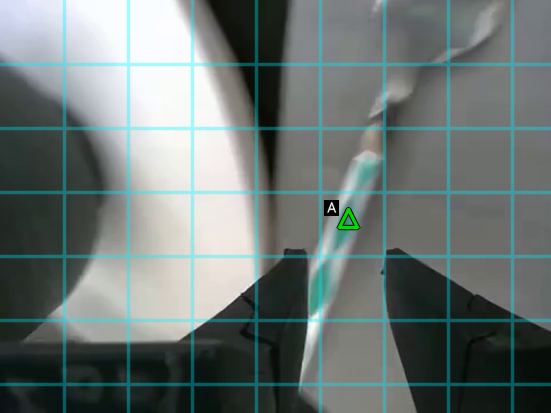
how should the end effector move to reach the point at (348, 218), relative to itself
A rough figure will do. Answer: To get to the point at (348, 218): 0 millimeters to the left, 5 millimeters up and 25 millimeters forward.
